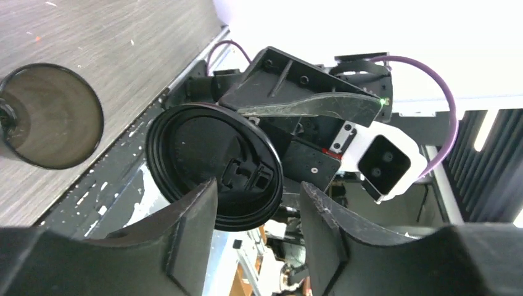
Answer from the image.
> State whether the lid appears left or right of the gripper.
left
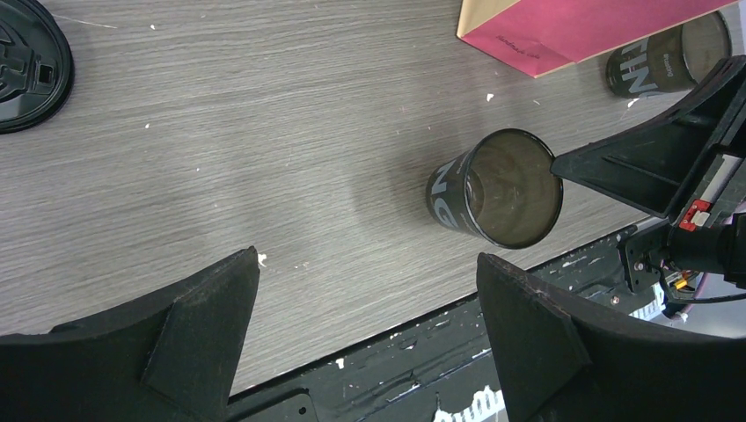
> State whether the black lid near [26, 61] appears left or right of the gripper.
left
